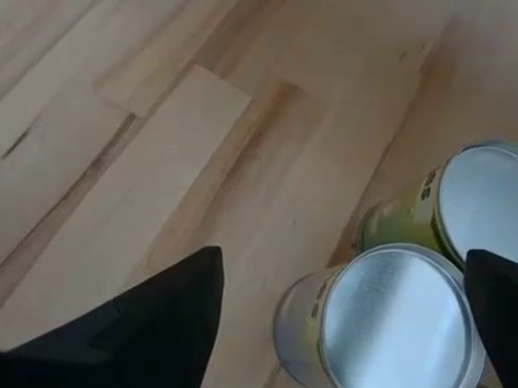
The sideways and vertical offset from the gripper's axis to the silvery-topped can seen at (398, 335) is 2.2 cm right and 5.1 cm down.
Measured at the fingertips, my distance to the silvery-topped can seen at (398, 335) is 6.9 cm.
